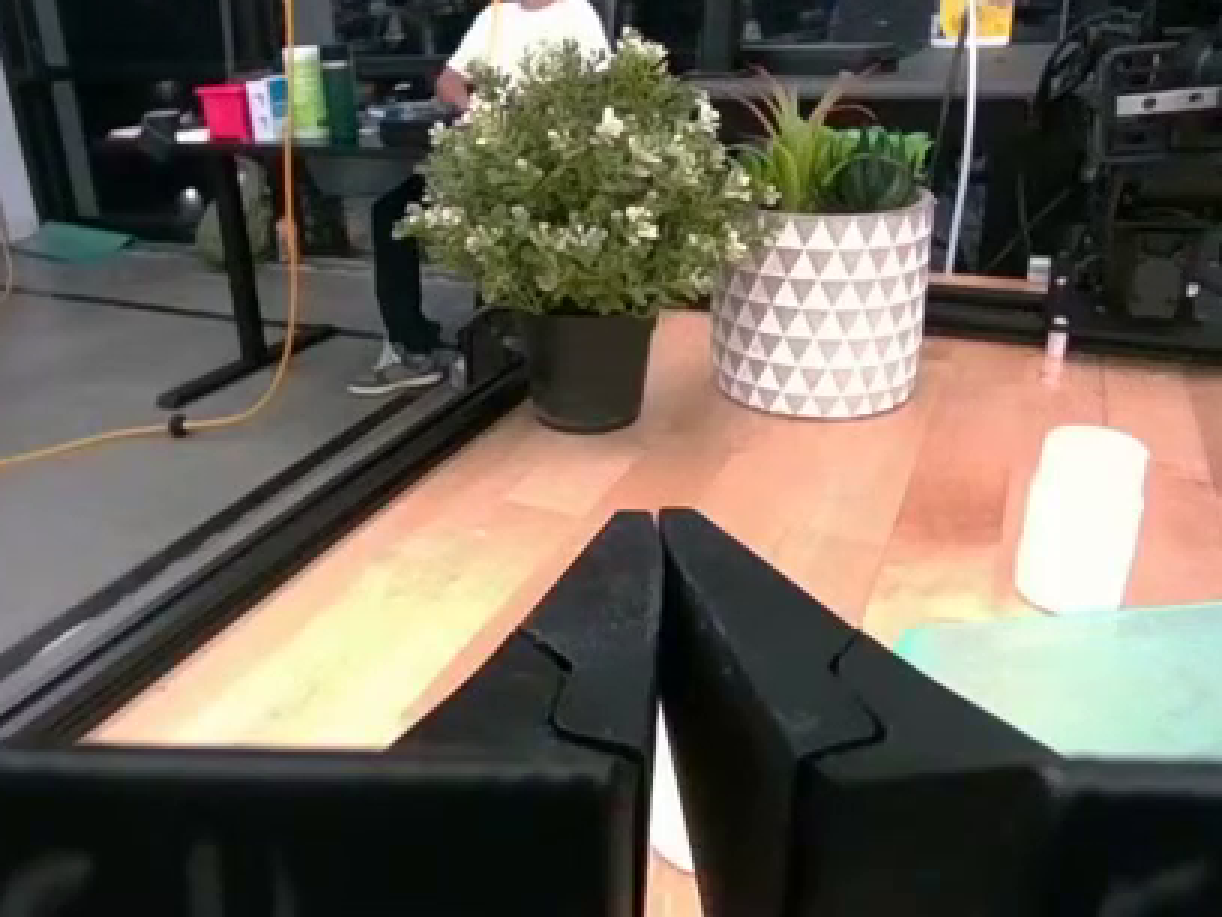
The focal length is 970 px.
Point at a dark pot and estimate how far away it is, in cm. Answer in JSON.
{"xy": [588, 349], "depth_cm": 53.8}
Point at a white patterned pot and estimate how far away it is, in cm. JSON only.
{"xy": [822, 298], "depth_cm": 54.5}
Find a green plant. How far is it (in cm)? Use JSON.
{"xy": [588, 196], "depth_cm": 48.4}
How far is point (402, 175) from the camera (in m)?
2.248
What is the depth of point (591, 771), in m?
0.036
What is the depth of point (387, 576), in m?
0.433
